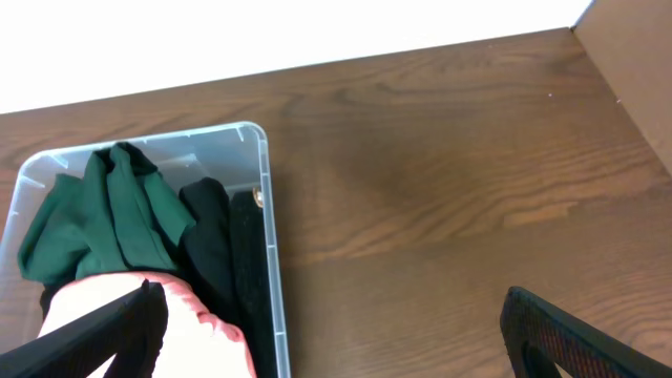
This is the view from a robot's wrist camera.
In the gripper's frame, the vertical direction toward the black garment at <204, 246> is down.
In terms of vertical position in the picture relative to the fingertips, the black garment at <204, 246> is further up.
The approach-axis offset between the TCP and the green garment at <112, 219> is 8 inches.
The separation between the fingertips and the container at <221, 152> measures 14 inches.
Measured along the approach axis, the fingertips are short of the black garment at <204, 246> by 8 inches.
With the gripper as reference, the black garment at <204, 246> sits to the left.
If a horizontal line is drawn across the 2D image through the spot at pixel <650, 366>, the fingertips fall above it.
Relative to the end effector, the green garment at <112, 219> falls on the left.
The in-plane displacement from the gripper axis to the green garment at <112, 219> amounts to 8 inches to the left and 4 inches down.
